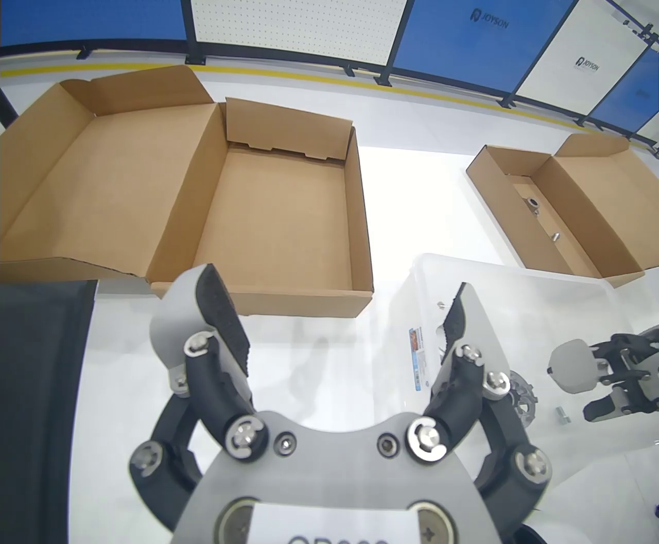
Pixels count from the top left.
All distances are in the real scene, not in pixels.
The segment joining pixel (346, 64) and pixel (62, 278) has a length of 80.0 in.
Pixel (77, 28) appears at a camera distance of 47.1 in.
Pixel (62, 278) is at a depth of 9.0 in.
